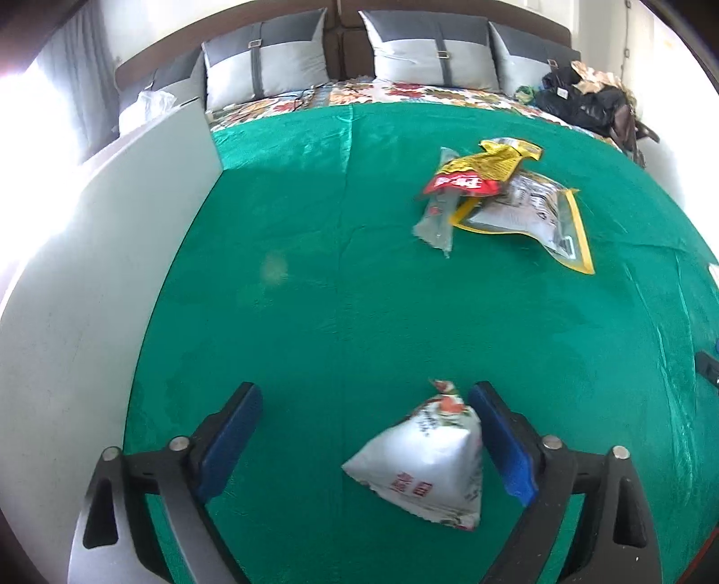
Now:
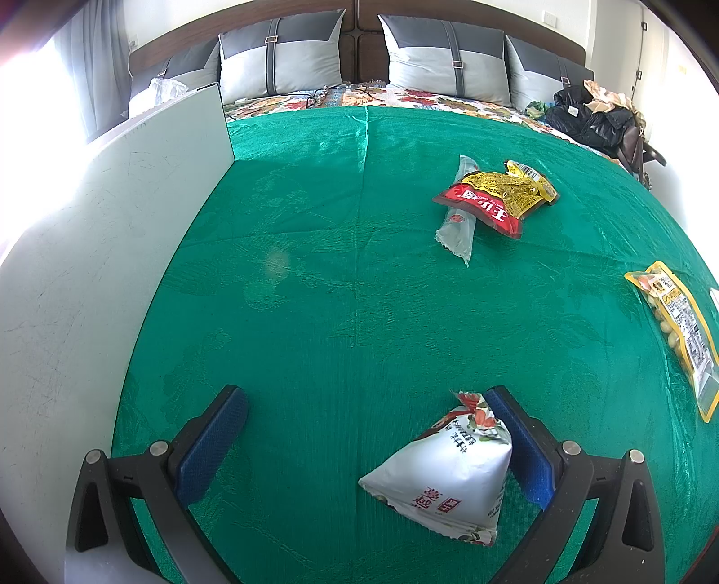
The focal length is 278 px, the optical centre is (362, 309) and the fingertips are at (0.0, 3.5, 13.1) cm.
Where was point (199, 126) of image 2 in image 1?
[184, 142]
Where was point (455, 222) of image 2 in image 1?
[434, 215]
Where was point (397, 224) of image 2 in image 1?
[378, 222]
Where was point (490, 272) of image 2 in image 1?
[470, 262]
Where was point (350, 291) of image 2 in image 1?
[332, 289]
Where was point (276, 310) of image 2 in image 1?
[265, 312]
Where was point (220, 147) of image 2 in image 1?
[206, 159]
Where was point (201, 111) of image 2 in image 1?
[184, 128]
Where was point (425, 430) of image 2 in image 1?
[402, 418]
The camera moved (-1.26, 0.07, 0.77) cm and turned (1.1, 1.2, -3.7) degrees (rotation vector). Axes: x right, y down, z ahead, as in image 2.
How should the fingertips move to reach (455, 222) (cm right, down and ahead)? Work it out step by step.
In image 1: (434, 215)
Lens distortion: too large to triangulate
Depth ≈ 15.7 cm
Right of the camera ≈ 5.7 cm
Down from the camera ≈ -5.3 cm
From the fingertips = (right, down, depth) − fingertips = (5.7, -5.3, 15.7) − (0.0, 3.5, 13.1) = (5.7, -8.8, 2.6) cm
Would closing now pinch that exact spot? no
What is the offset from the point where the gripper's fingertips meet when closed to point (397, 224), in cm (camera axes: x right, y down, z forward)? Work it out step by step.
In image 1: (378, 222)
Lens distortion: small
Corrected for the turn = (378, 222) rotated by (-1.1, -1.2, 3.7) degrees = (377, 229)
Parallax in x = 377 − 397 = -20 px
Pixels from centre = 377 − 362 = 15 px
Depth = (focal length × move right − pixels from centre × move ahead) / parallax = (278 × (-1.26) − 15 × 0.77) / (-20) = (-350.28 − 11.55) / (-20) = -361.83 / (-20) = 18.1 cm
Right of the camera ≈ 2.4 cm
Down from the camera ≈ -5.7 cm
From the fingertips = (right, down, depth) − fingertips = (2.4, -5.7, 18.1) − (0.0, 3.5, 13.1) = (2.4, -9.2, 5.0) cm
Would closing now pinch that exact spot? no
